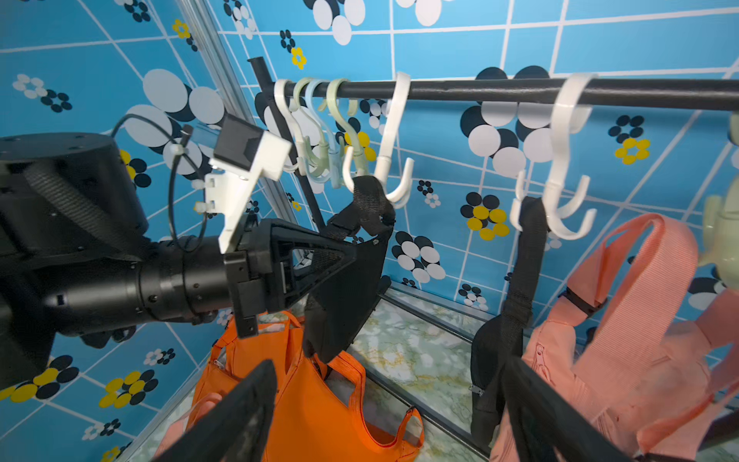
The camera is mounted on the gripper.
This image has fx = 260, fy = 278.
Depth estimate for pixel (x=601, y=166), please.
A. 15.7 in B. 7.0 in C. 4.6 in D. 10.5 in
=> A
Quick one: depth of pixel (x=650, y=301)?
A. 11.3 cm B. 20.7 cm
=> B
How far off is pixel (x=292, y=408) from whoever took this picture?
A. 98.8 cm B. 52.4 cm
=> B
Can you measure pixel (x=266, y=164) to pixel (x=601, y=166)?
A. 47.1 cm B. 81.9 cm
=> A
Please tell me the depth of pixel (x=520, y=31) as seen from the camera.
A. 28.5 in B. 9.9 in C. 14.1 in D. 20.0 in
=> C
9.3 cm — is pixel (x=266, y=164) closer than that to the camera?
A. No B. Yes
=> A
